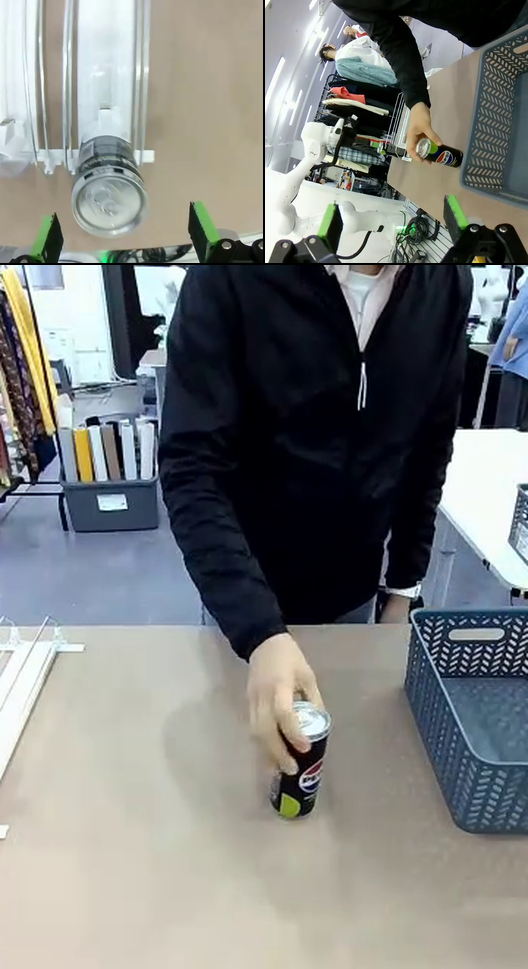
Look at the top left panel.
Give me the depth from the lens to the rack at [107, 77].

27.1 cm from the camera.

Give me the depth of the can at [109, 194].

15.9 cm from the camera.

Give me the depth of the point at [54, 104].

27.5 cm from the camera.

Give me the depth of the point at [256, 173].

35.1 cm from the camera.

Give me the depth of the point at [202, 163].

33.1 cm from the camera.

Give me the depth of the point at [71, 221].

33.2 cm from the camera.

